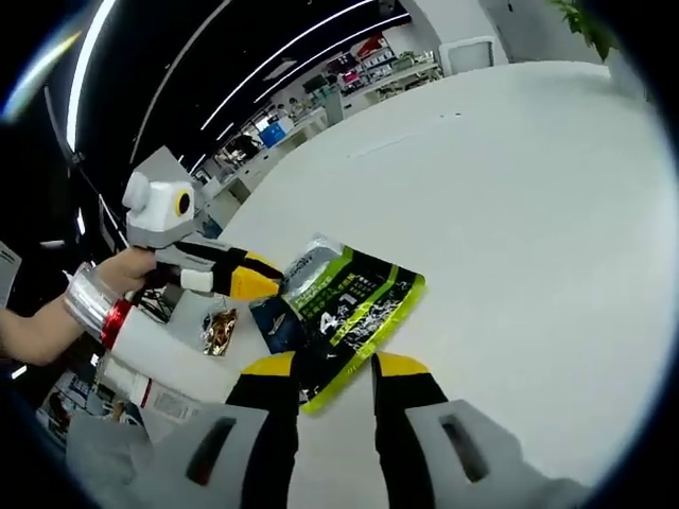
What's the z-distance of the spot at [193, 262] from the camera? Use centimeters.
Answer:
It's about 18.2 cm away.
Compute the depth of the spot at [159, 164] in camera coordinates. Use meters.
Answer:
The depth is 3.061 m.
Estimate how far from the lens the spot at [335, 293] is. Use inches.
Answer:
Roughly 6.9 in.
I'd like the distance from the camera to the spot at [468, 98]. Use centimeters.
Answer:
32.5 cm from the camera.
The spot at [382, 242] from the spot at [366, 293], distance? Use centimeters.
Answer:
Somewhere around 5.2 cm.
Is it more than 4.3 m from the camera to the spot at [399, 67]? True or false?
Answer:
False.
